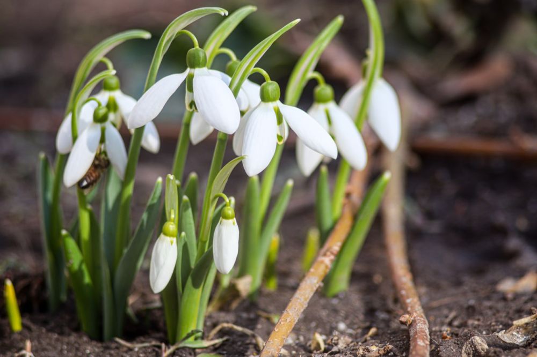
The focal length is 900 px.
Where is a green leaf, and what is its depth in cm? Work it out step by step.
Location: (48, 235)
Endpoints: (41, 152), (56, 307)
Span in pixels = √((56 − 41)² + (307 − 152)²) = 156 px
True span ≈ 7.3 cm
Depth = focal length × true span ÷ span in pixels = 900 × 7.3 ÷ 156 = 42.1 cm
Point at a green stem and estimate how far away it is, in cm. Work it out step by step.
Location: (127, 196)
Endpoints: (114, 270), (138, 127)
Span in pixels = √((138 − 114)² + (270 − 127)²) = 145 px
True span ≈ 6.3 cm
Depth = focal length × true span ÷ span in pixels = 900 × 6.3 ÷ 145 = 39.1 cm
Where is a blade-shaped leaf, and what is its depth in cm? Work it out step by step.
Location: (135, 252)
Endpoints: (118, 329), (161, 178)
Span in pixels = √((161 − 118)² + (329 − 178)²) = 157 px
True span ≈ 6.7 cm
Depth = focal length × true span ÷ span in pixels = 900 × 6.7 ÷ 157 = 38.4 cm
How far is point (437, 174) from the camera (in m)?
0.634
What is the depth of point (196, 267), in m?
0.373
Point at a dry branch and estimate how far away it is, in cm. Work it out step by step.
Location: (401, 253)
Endpoints: (404, 129), (417, 356)
Span in pixels = √((417 − 404)² + (356 − 129)²) = 227 px
True span ≈ 11.9 cm
Depth = focal length × true span ÷ span in pixels = 900 × 11.9 ÷ 227 = 47.2 cm
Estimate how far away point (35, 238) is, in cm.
56.0
